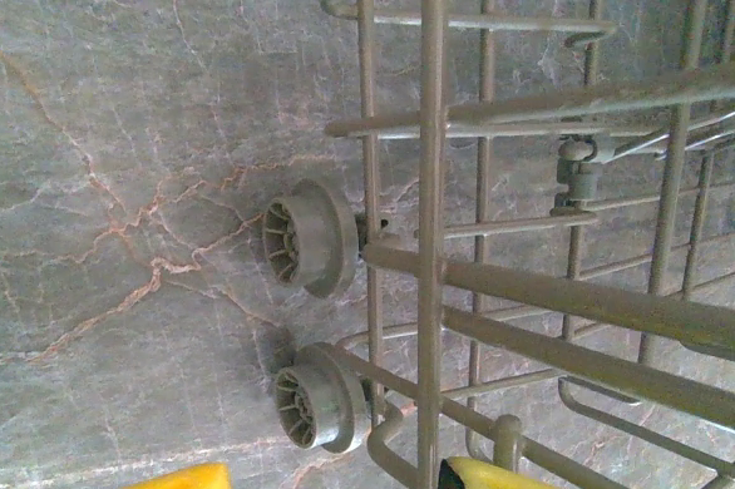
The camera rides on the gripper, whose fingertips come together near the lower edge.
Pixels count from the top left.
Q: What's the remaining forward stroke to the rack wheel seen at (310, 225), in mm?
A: 55
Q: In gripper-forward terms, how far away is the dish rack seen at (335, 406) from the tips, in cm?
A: 4.6
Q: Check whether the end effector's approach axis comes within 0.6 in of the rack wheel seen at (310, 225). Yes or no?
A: No
